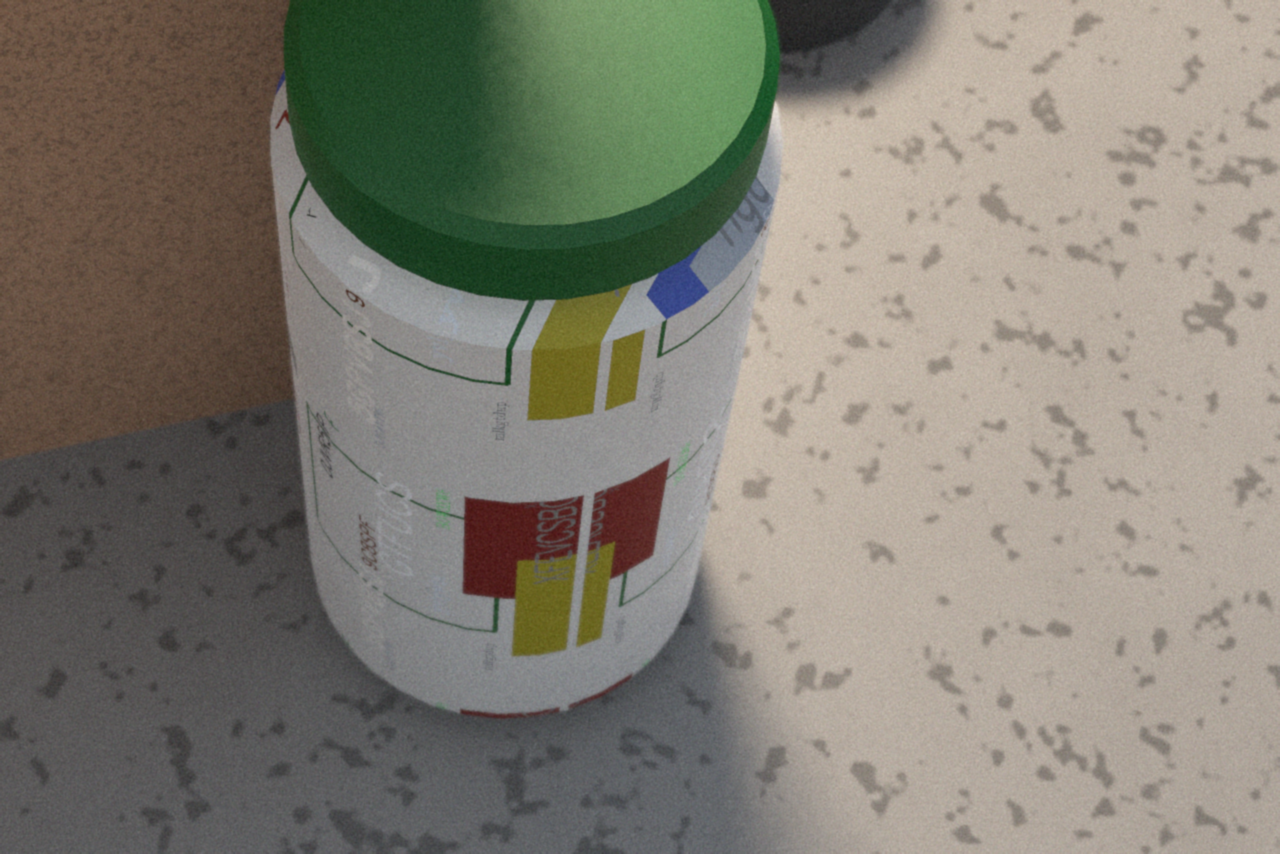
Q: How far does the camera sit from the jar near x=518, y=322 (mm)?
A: 291
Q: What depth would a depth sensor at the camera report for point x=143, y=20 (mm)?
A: 328
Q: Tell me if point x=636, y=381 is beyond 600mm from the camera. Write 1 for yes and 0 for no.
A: 0
